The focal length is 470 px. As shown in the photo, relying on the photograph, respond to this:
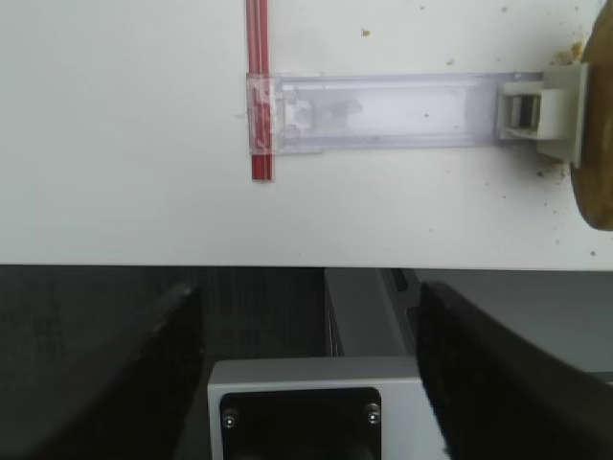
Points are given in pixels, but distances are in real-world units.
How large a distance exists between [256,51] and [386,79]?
0.065 m

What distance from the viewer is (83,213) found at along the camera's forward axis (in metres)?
0.251

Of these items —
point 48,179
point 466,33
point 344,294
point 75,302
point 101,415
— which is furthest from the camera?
point 75,302

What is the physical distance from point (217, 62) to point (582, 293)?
226 mm

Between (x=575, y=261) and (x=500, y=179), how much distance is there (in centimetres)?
6.1

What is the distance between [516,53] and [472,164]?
56 mm

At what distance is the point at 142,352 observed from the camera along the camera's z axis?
0.275 feet

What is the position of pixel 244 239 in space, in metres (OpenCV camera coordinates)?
(-0.034, 0.017, 0.251)

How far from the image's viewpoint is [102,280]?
680 mm

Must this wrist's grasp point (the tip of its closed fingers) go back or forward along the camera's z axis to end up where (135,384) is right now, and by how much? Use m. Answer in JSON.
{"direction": "back", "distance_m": 0.042}

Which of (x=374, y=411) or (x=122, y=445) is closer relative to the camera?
(x=122, y=445)

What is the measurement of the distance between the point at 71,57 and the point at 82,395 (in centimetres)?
20.9

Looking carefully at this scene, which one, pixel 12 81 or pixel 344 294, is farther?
pixel 344 294

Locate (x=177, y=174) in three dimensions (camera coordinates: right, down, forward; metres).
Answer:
(-0.068, -0.017, 0.244)

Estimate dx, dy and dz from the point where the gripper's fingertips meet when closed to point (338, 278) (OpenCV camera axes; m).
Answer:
(0.018, 0.016, 0.167)

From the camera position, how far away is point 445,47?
0.739 feet

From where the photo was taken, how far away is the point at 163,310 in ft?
0.329

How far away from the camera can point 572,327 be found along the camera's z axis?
0.259 m

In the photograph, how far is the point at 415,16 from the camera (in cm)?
22.3

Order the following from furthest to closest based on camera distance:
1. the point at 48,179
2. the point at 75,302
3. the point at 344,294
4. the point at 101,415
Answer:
the point at 75,302 → the point at 344,294 → the point at 48,179 → the point at 101,415

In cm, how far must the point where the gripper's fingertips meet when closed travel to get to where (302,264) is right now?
13.2

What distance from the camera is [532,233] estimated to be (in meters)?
0.246

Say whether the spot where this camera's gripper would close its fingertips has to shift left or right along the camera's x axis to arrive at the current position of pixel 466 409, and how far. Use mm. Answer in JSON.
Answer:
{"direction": "right", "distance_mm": 29}

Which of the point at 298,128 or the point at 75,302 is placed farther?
the point at 75,302

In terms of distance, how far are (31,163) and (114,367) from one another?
8.14 inches

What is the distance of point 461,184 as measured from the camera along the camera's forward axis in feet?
0.790

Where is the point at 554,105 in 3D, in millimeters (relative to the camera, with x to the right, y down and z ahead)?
(96, -40, 185)
